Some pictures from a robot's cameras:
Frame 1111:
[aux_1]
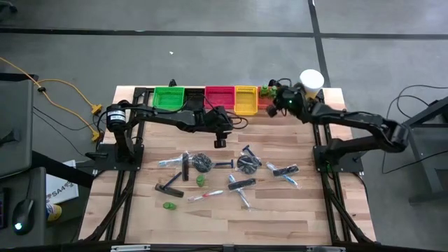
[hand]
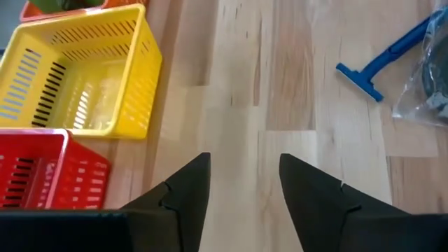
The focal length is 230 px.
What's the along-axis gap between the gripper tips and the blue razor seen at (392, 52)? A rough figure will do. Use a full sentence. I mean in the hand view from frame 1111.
Along the gripper's pointing direction, the blue razor seen at (392, 52) lies ahead of the fingertips by 72 millimetres.
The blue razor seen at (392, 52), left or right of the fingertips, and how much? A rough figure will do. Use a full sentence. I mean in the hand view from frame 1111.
Measured sideways from the fingers, the position of the blue razor seen at (392, 52) is 108 millimetres right.
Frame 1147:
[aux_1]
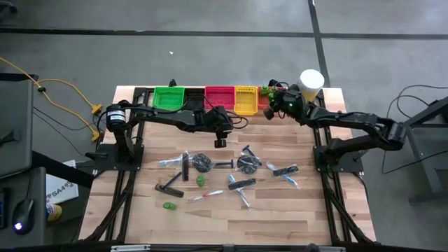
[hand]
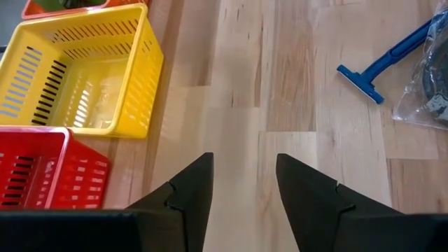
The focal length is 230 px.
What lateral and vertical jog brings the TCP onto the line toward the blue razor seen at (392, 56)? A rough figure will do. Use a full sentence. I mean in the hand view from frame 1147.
In its own frame, the gripper should go toward the blue razor seen at (392, 56) by 109 millimetres right and 48 millimetres up.
